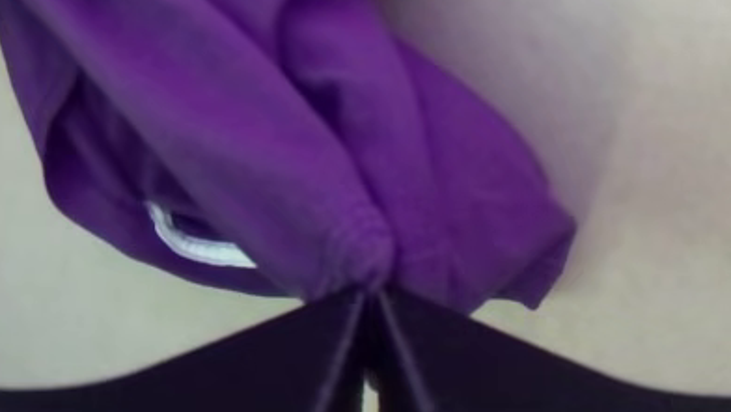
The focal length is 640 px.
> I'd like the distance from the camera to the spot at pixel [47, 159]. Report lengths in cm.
25.3 centimeters
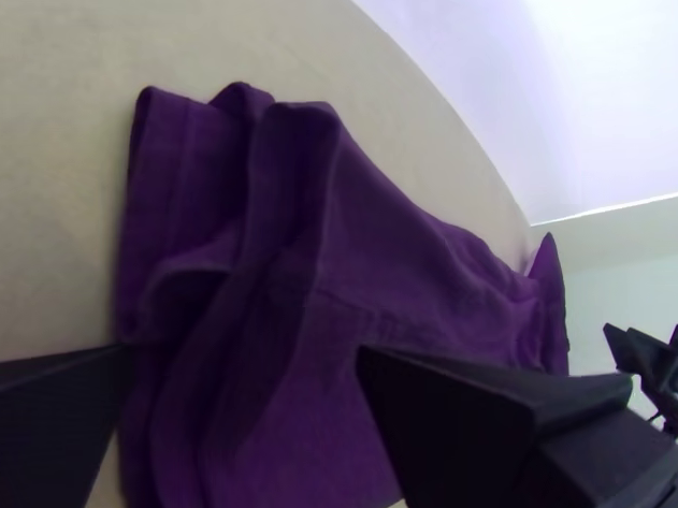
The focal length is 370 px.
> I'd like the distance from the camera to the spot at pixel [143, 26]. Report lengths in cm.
12.4 centimeters
